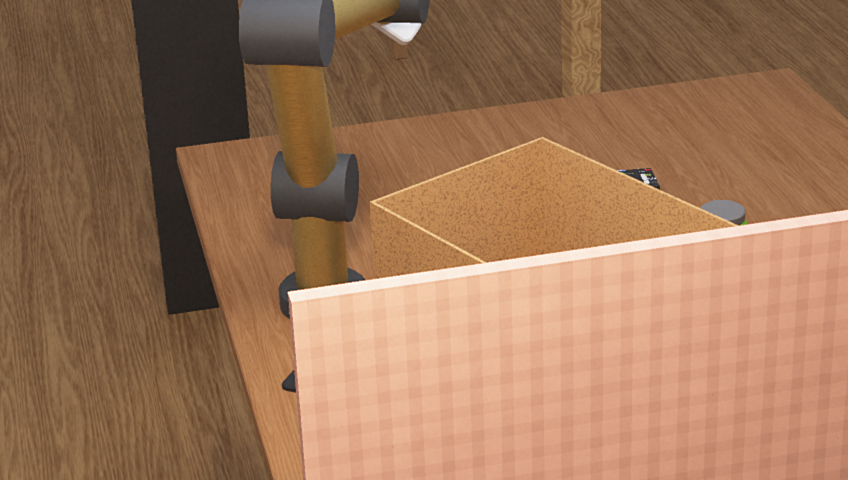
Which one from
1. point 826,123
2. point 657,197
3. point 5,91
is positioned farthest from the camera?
point 5,91

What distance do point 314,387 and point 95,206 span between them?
341.0cm

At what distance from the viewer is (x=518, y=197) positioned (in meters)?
2.626

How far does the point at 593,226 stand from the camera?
258.6 cm

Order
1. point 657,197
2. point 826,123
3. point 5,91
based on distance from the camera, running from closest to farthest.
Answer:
point 657,197 < point 826,123 < point 5,91

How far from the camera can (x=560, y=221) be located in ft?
8.666

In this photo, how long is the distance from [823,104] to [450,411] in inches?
61.87

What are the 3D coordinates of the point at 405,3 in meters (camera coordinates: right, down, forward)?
(-0.026, -0.329, 2.624)

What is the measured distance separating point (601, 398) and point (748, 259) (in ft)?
0.663

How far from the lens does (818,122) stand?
124.52 inches

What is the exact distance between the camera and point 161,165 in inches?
172.75

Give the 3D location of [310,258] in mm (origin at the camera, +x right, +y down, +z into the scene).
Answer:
(-156, 25, 2595)

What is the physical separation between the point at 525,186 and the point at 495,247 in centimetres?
9.5

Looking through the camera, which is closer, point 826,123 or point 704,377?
point 704,377

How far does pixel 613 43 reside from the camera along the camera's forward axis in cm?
603.6

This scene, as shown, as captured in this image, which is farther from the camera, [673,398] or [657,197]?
[657,197]

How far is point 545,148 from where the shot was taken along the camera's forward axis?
2.616 meters

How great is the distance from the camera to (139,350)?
4424mm

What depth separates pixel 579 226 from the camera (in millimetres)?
2611

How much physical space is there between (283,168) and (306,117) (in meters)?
0.121

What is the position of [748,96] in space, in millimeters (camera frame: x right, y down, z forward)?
(563, -249, 3271)

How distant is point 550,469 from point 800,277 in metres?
0.318
